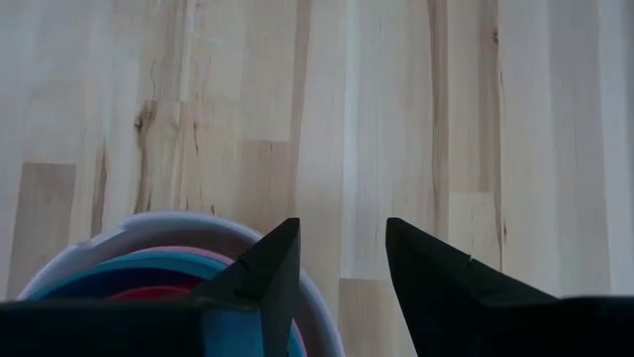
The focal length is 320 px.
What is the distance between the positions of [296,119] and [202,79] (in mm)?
87

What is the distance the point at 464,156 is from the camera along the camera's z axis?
0.270 metres

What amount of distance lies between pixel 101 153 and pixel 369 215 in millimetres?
227

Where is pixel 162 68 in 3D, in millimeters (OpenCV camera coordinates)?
(-130, -93, 271)

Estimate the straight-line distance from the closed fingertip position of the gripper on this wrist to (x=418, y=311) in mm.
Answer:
35

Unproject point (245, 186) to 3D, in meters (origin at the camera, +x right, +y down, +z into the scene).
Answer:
(-0.058, 0.006, 0.263)

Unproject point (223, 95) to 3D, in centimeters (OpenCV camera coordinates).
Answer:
(-7.8, -7.0, 27.0)

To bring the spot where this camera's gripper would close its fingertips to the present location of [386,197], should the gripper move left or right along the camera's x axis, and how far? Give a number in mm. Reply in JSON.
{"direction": "right", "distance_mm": 48}

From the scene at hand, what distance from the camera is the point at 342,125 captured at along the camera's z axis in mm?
270

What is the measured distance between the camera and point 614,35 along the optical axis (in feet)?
0.915

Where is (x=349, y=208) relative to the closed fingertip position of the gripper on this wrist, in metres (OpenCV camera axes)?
(0.016, 0.006, 0.156)

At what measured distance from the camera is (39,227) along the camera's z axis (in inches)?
10.13

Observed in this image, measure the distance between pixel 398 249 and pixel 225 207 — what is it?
0.193 m

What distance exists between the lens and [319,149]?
10.51 inches

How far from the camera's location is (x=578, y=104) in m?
0.273

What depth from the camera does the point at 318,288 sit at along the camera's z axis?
10.23 inches

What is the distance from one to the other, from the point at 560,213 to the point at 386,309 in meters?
0.165

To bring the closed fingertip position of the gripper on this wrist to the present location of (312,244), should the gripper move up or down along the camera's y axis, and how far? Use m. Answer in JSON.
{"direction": "down", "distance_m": 0.034}

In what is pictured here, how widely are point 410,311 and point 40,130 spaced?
0.320m

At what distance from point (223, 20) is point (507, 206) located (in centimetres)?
28.8

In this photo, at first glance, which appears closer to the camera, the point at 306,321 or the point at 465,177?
the point at 306,321

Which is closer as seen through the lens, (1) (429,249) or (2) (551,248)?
(1) (429,249)

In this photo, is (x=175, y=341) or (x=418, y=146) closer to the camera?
(x=175, y=341)

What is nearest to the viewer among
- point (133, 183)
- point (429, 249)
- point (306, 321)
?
point (429, 249)

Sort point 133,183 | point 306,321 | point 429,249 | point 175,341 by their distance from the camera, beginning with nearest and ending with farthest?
point 175,341, point 429,249, point 306,321, point 133,183

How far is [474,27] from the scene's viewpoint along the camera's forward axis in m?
0.280

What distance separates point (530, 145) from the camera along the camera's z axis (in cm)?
27.0
